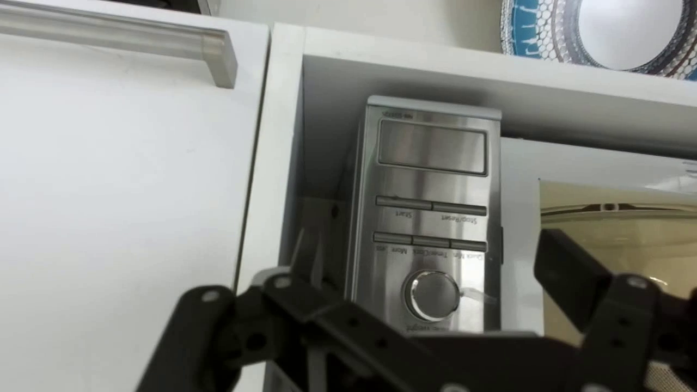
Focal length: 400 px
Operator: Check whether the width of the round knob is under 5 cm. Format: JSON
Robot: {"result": true}
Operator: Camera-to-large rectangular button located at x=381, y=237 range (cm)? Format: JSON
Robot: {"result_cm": 23.0}
